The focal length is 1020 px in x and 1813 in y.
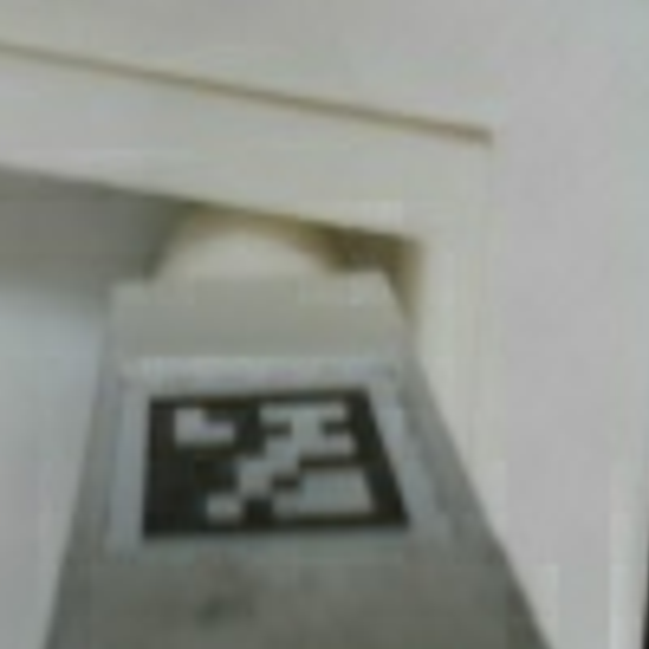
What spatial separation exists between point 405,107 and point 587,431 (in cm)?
2.9

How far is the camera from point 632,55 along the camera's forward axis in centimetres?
11.4

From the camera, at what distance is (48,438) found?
0.15 metres

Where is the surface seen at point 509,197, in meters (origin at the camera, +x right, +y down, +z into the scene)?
(0.020, -0.008, 0.116)

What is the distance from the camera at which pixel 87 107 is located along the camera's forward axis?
0.12 meters

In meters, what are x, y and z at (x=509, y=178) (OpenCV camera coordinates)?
(0.020, -0.009, 0.116)

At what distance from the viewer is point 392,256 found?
0.394 ft

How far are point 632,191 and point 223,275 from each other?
0.05m

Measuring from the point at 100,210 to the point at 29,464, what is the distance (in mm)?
25

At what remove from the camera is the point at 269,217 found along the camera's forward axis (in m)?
0.12

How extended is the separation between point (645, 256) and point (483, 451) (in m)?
0.02

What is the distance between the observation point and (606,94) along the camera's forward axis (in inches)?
4.52

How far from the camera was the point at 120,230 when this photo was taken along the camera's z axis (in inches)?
5.69

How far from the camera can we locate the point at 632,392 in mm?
118

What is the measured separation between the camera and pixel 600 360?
0.386 ft

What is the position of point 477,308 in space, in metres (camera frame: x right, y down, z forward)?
(0.017, -0.001, 0.118)

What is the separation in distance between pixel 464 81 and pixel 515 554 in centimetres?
3.1
